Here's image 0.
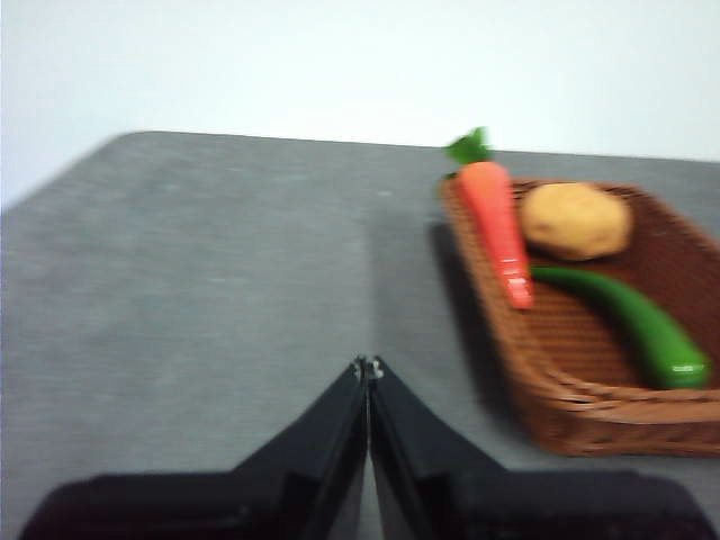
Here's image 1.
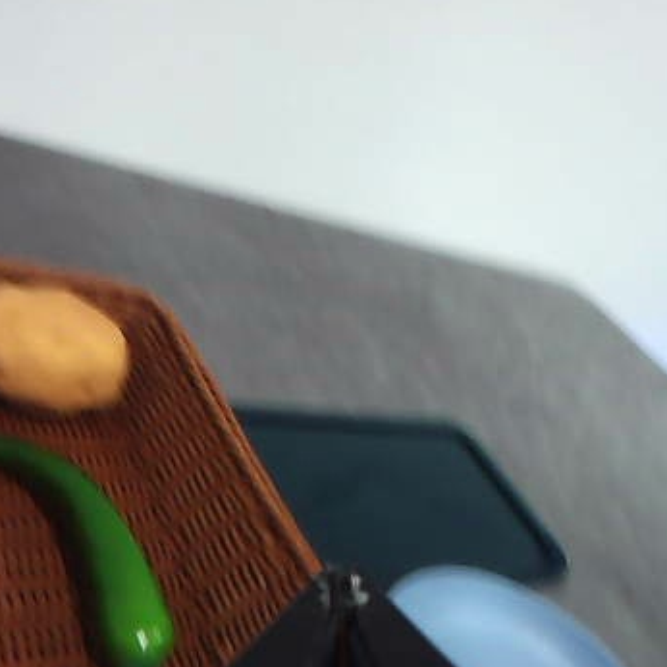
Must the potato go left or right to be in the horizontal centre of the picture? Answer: right
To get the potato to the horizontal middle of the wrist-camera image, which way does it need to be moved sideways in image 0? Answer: left
